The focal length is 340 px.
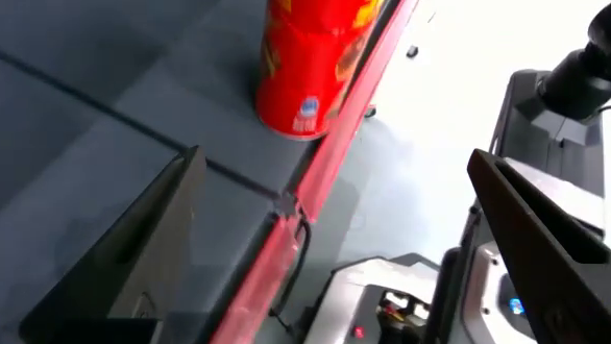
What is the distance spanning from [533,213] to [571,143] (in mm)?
503

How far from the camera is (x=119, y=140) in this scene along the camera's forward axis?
9.30 inches

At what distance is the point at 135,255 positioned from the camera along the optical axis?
7.8cm

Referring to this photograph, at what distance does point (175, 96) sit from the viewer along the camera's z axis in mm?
261

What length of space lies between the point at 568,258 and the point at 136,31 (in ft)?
1.033

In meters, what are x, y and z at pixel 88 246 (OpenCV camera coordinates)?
(-0.126, 0.043, 0.201)

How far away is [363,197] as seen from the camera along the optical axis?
131.0 cm

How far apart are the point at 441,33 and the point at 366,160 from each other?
3.247 ft

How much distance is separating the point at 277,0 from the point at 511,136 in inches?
16.92

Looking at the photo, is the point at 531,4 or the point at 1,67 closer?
the point at 1,67

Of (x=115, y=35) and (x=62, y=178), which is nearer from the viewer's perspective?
(x=62, y=178)

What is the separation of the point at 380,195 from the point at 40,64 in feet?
3.908

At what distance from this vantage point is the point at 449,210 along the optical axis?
1363mm

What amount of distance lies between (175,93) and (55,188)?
3.98 inches

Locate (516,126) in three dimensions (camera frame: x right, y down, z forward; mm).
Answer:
(304, -65, 489)

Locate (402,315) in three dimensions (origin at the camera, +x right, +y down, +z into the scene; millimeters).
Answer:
(285, 419, 994)

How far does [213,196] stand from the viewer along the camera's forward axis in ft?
0.753

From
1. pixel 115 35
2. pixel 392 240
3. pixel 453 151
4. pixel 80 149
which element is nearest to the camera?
pixel 80 149

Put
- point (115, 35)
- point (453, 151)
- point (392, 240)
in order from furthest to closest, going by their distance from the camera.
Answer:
point (453, 151), point (392, 240), point (115, 35)

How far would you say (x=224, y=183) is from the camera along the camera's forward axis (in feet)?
0.771

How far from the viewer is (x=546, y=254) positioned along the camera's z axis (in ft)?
0.275

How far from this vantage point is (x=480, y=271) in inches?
15.22
